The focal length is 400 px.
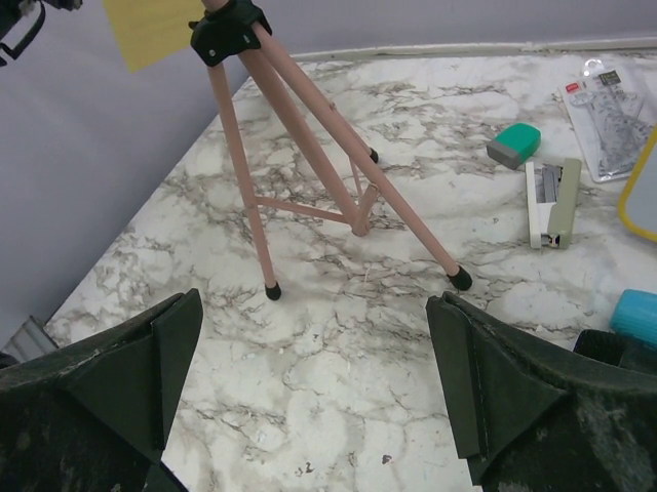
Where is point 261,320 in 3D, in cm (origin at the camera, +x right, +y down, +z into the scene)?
(-9.0, 9.2, 51.6)

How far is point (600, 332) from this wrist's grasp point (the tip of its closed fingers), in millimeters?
282

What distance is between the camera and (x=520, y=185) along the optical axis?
46.4 centimetres

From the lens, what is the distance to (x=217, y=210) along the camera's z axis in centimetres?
68.3

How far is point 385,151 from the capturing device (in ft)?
1.937

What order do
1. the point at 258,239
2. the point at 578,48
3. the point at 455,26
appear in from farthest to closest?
the point at 455,26
the point at 578,48
the point at 258,239

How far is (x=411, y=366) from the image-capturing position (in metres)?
0.404

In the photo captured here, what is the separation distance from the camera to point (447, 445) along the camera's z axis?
353 mm

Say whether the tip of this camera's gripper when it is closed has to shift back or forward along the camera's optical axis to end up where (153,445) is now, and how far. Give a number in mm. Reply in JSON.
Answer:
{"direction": "back", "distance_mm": 39}

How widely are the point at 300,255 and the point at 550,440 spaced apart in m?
0.487

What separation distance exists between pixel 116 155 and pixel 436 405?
2.436 feet

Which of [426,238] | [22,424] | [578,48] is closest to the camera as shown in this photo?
[22,424]

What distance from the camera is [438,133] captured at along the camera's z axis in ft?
1.852

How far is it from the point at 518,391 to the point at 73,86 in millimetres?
854

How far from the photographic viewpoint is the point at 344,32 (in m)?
0.782

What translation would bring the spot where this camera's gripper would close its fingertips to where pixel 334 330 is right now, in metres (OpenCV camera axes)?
(0.009, 0.074, 0.314)

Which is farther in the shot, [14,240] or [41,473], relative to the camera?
[14,240]

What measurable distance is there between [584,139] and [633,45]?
0.168 meters

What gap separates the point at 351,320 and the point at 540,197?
0.242 meters

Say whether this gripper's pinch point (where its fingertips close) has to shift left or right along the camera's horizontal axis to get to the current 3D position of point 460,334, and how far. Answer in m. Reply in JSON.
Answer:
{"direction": "right", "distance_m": 0.042}

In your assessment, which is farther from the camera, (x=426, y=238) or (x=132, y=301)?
(x=132, y=301)

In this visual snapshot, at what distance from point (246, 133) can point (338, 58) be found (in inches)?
9.30

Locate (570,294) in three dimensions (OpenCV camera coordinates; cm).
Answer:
(22.6, 4.3, 37.8)

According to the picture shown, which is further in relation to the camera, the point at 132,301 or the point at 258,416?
the point at 132,301

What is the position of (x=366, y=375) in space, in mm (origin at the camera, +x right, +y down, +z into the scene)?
(37, 132, 419)

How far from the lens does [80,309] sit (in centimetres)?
69.8

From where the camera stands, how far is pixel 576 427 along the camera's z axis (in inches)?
2.44
